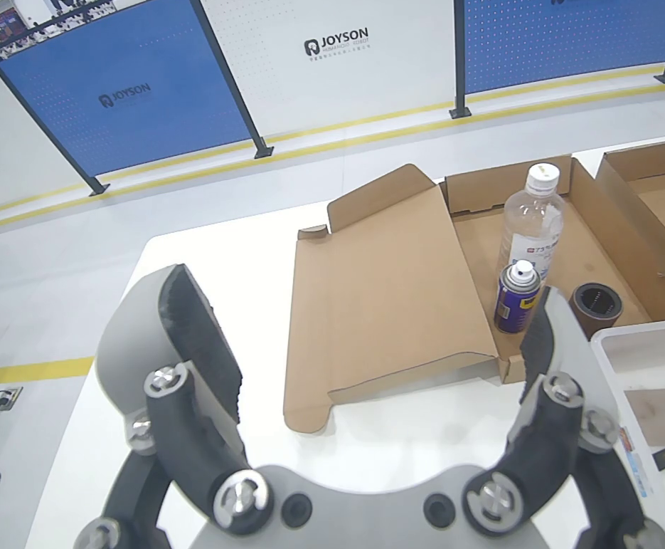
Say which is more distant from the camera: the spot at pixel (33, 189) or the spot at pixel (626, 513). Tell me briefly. The spot at pixel (33, 189) is more distant.
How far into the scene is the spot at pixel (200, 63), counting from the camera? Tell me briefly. Roughly 2.24 meters from the viewpoint.
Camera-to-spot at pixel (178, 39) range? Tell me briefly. Depth: 2.13 meters.
